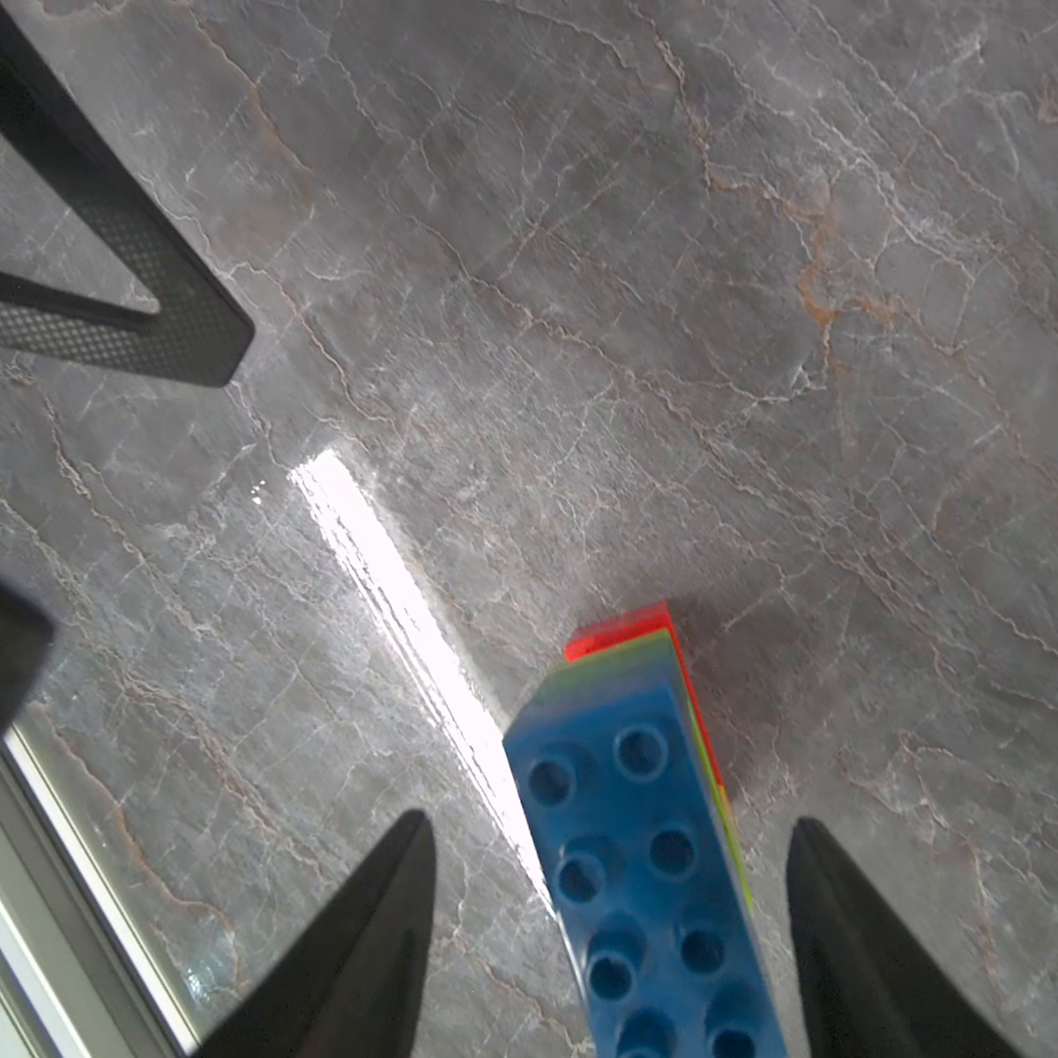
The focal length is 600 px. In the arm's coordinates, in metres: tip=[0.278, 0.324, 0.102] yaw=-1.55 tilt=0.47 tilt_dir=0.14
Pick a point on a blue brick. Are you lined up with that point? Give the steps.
Blue brick: pixel (644, 878)
Where the gripper would land: (606, 839)
Error right in the image: about 0.007 m
Error up in the image: about -0.006 m
Image right, in the arm's axes = (cos(yaw), sin(yaw)) = (cos(-1.55), sin(-1.55)) = (0.021, -1.000)
Image up, in the arm's axes = (-sin(yaw), cos(yaw)) = (1.000, 0.021)
Move = error right * image right + error up * image up = 0.007 * (0.021, -1.000) + (-0.006) * (1.000, 0.021) = (-0.006, -0.007) m
Goal = tip + move = (0.278, 0.324) + (-0.006, -0.007) = (0.272, 0.317) m
Distance to move = sqrt((-0.006)^2 + (-0.007)^2) = 0.009 m
Lined up (within 0.02 m)? 0.009 < 0.02, so yes
